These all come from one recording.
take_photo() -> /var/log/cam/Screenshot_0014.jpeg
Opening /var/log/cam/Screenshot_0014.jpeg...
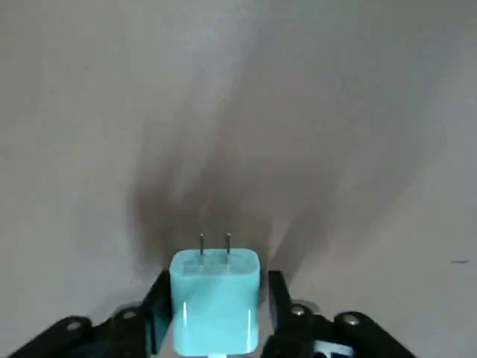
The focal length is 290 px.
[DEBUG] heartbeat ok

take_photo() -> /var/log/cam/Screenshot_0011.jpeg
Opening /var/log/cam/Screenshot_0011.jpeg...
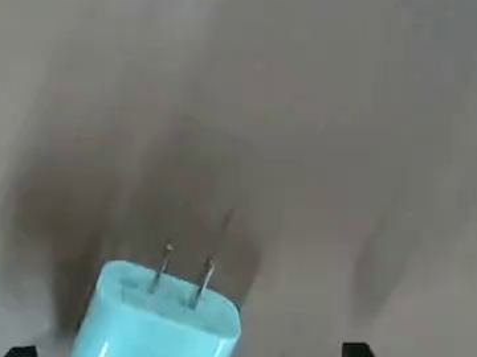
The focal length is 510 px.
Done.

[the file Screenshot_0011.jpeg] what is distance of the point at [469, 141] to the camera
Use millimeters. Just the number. 159
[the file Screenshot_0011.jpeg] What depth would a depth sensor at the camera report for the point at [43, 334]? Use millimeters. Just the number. 162
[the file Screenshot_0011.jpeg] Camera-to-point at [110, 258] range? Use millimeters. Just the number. 158
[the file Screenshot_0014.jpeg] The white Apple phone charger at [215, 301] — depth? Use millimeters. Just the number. 128
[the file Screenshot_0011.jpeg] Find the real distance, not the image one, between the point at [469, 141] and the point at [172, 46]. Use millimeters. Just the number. 94
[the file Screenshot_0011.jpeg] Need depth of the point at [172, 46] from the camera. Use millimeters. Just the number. 144
